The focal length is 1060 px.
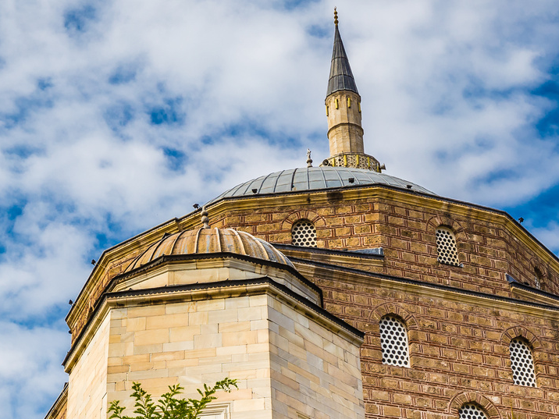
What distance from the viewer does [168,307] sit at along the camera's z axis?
49.6ft

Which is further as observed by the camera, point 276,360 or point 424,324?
point 424,324

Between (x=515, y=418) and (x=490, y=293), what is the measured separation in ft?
8.98

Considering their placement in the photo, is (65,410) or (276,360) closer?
(276,360)

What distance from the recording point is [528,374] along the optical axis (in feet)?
64.8

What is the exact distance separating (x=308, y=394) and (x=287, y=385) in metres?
0.50

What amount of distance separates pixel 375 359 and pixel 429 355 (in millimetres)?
1165

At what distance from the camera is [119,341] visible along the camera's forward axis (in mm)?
14838

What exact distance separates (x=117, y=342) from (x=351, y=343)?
12.7 feet

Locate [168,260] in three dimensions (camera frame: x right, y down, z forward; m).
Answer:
(-1.69, 0.78, 16.08)

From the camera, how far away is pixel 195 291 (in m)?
15.1

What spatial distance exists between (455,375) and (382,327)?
1570 mm

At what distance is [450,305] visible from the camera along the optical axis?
19.8 m

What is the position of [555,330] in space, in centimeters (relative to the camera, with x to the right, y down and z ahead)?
(528, 233, 2039)

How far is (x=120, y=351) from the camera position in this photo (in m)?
14.8

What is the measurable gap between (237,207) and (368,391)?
6.09 metres

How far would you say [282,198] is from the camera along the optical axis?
22.6 m

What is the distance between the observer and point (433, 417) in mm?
18258

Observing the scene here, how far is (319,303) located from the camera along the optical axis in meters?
16.4

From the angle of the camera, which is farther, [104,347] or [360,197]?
[360,197]

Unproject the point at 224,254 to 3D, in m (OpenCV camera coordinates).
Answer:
(-0.84, 0.70, 16.13)
